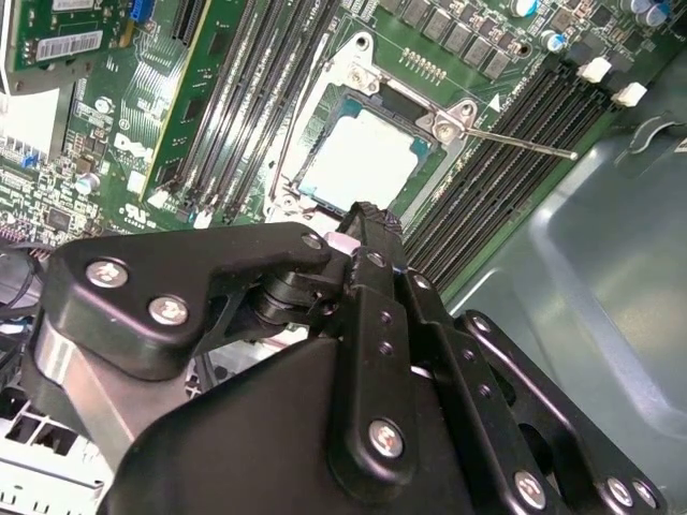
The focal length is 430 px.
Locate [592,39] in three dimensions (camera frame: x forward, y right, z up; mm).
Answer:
(173, 103, 89)

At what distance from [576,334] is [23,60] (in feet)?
0.70

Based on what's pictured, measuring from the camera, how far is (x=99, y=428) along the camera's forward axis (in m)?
0.06

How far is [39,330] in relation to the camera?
0.232 ft

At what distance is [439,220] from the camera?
0.23m

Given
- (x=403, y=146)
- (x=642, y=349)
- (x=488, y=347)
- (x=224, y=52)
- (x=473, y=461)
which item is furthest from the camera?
(x=403, y=146)

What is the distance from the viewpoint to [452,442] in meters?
0.08

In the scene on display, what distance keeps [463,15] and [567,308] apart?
129 mm

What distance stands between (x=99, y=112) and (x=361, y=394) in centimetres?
20.1

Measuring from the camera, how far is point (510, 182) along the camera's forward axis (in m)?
0.21

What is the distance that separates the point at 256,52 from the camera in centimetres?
18.3

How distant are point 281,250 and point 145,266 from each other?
0.114 feet

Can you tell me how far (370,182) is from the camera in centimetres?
20.9

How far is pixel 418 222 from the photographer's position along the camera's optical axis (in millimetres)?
228

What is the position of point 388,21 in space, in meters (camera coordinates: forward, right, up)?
(0.177, 0.019, 0.098)

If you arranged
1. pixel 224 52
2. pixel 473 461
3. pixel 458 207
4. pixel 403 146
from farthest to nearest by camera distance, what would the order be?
pixel 458 207, pixel 403 146, pixel 224 52, pixel 473 461

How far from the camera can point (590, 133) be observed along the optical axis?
198mm

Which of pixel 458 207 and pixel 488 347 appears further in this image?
pixel 458 207

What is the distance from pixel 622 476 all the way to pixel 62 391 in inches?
4.22

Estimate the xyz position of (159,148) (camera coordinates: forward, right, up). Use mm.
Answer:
(176, -76, 45)

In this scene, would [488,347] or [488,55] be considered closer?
[488,347]

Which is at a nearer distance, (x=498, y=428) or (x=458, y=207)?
(x=498, y=428)

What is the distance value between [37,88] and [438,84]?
0.16 metres
